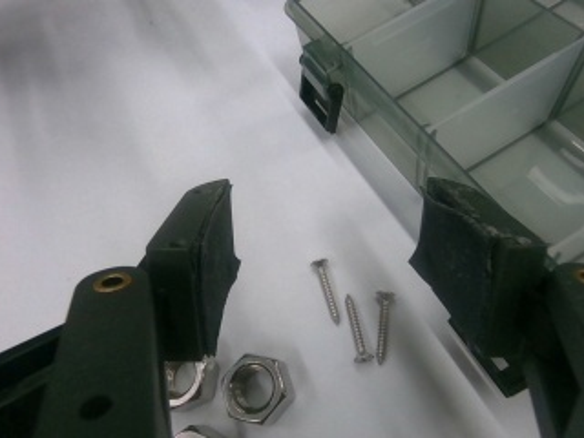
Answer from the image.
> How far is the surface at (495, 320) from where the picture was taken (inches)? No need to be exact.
The surface at (495, 320) sits about 3 inches away.
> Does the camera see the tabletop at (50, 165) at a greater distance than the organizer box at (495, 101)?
Yes
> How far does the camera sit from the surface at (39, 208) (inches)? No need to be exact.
Roughly 8 inches.
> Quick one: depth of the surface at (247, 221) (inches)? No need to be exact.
About 7 inches from the camera.
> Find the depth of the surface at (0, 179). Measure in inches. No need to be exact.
That's 9 inches.
